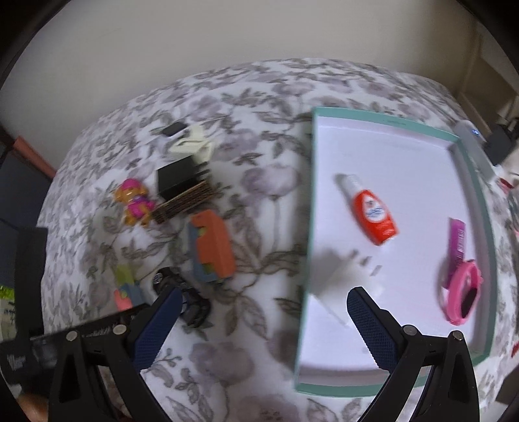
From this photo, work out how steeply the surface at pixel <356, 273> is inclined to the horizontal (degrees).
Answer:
~2 degrees
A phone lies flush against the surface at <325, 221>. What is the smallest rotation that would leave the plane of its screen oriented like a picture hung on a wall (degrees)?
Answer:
~89 degrees
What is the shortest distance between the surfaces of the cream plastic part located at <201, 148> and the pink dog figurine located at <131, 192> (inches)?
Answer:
~2 inches
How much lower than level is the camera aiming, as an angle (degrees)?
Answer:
~62 degrees
